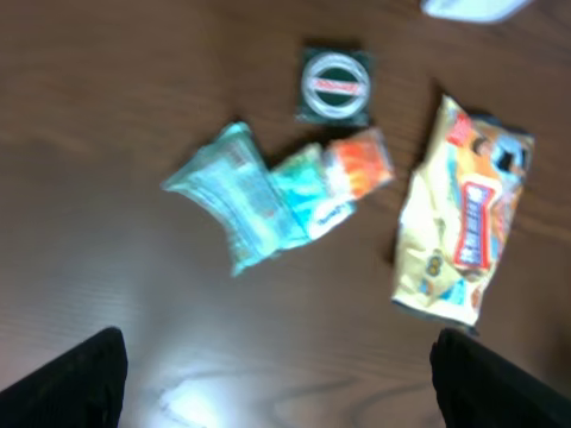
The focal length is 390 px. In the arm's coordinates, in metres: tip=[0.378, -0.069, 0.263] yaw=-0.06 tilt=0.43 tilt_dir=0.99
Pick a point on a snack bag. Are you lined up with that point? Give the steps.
Snack bag: at (468, 180)
Going straight down, the gripper lands at: (209, 226)
Offset right in the image ~ 0.240 m
Offset up in the image ~ 0.046 m
Image right, in the arm's axes = (cos(yaw), sin(yaw)) = (cos(-0.06), sin(-0.06)) = (0.998, -0.060)
Image up, in the arm's axes = (-sin(yaw), cos(yaw)) = (0.060, 0.998)
Move = offset right * image right + offset up * image up = 0.240 * (0.998, -0.060) + 0.046 * (0.060, 0.998) = (0.242, 0.032) m
Target = tip + move = (0.378, -0.069) + (0.242, 0.032) = (0.620, -0.037) m
Distance to move = sqrt(0.242**2 + 0.032**2) = 0.244 m
Lined up (within 0.02 m)? 0.244 >= 0.02, so no
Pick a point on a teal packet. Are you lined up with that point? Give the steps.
Teal packet: at (221, 180)
Going straight down, the gripper lands at: (209, 226)
Offset right in the image ~ 0.008 m
Offset up in the image ~ 0.043 m
Image right, in the arm's axes = (cos(yaw), sin(yaw)) = (cos(-0.06), sin(-0.06)) = (0.998, -0.060)
Image up, in the arm's axes = (-sin(yaw), cos(yaw)) = (0.060, 0.998)
Move = offset right * image right + offset up * image up = 0.008 * (0.998, -0.060) + 0.043 * (0.060, 0.998) = (0.011, 0.042) m
Target = tip + move = (0.378, -0.069) + (0.011, 0.042) = (0.389, -0.027) m
Distance to move = sqrt(0.011**2 + 0.042**2) = 0.043 m
Lined up (within 0.02 m)? 0.043 >= 0.02, so no
